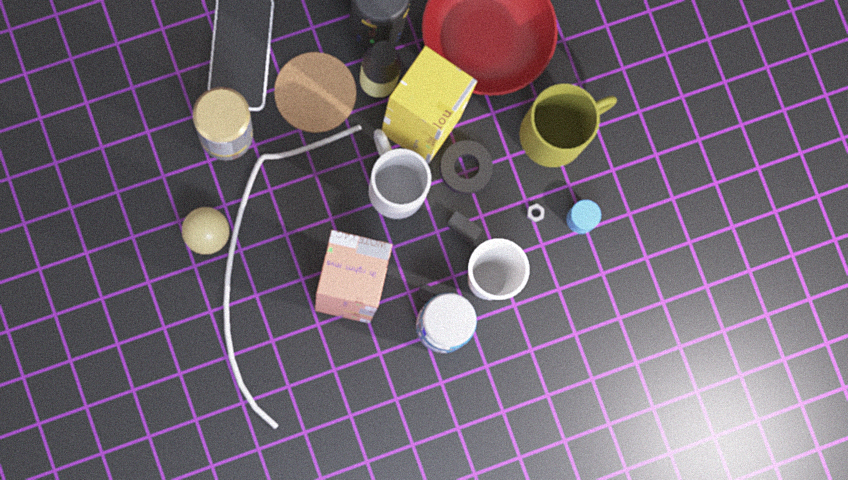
**Question:** Estimate depth: the mug at x=561, y=124. Give it in metres. Leave out the unit.
**Answer:** 2.01

**Question:** How far from the mug at x=561, y=124 is the can at x=223, y=123, in metres? Leave out the unit.
**Answer:** 0.43

**Question:** Give the depth of the can at x=223, y=123 relative to the camera. Give it in metres. Leave out the unit.
**Answer:** 1.86

**Question:** Looking at this photo, what's the depth of the surface at x=221, y=224, in metres? Leave out the unit.
**Answer:** 1.92

**Question:** What's the camera depth reading for the bottle at x=380, y=70, in metres? Leave out the unit.
**Answer:** 1.88

